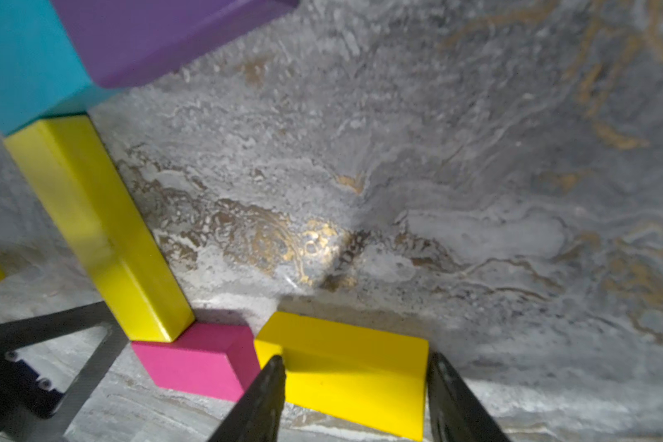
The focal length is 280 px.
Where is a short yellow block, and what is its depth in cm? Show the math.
Location: (352, 374)
Edge pixels: (258, 359), (426, 391)
Span in pixels = sqrt((426 - 258)^2 + (391 - 359)^2) = 171 px
Physical span: about 6.2 cm
Depth = focal length * physical span / span in pixels = 280 * 6.2 / 171 = 10.2 cm
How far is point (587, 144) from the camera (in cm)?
6.2
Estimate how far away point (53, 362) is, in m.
0.218
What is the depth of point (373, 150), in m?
0.077
